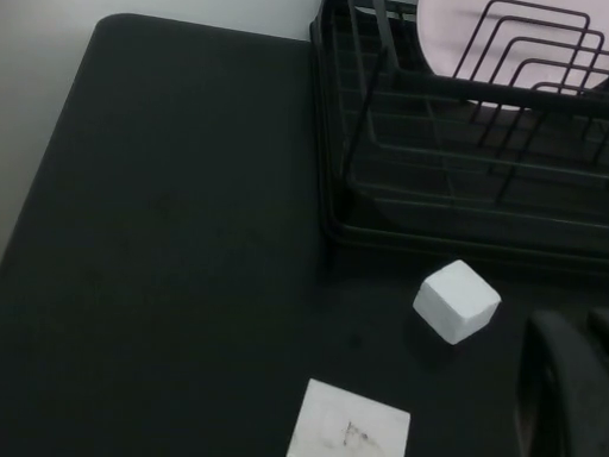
To push the rack at (x=529, y=183) aside, should the gripper travel along the left or right part of the frame?
A. right
B. left
A.
With the gripper at the image centre, which of its sides is more likely to bump the white cube at (x=454, y=301), right or left?
A. right
B. left
A.
